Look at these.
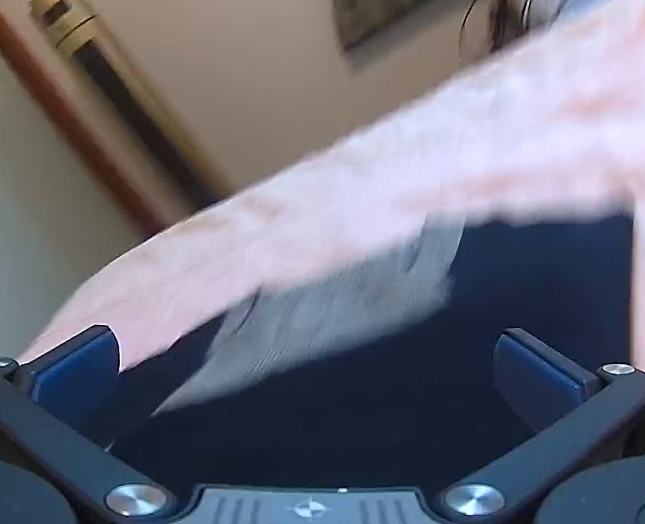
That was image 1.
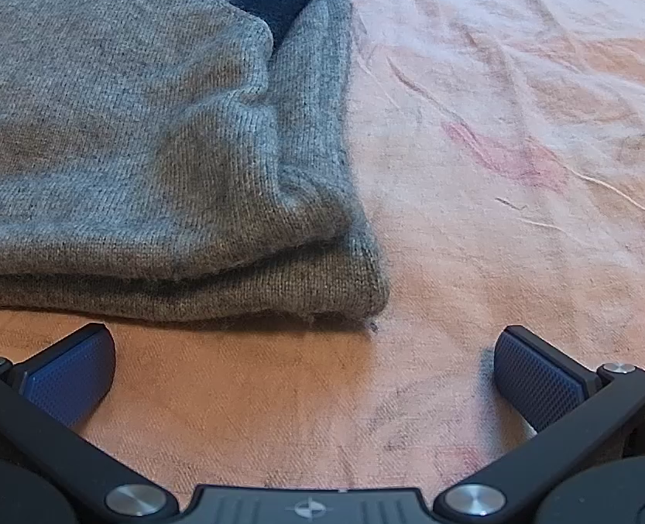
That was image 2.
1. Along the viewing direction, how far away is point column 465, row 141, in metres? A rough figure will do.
~0.21 m
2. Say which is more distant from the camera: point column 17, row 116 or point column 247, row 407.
point column 17, row 116
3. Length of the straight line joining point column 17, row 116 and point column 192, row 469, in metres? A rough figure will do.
~0.13 m
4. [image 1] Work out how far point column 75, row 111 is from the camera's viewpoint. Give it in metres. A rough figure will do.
~1.47 m
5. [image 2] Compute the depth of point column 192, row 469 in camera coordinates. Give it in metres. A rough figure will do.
~0.12 m
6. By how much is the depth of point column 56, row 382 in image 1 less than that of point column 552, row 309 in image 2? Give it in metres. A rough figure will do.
0.06 m
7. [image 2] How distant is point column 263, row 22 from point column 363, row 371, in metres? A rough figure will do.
~0.14 m
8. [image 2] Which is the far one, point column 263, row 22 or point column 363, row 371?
point column 263, row 22
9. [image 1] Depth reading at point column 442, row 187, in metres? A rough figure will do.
~0.42 m
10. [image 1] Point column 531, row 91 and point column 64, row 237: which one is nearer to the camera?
point column 531, row 91
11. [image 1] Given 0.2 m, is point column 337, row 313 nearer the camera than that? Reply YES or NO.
NO
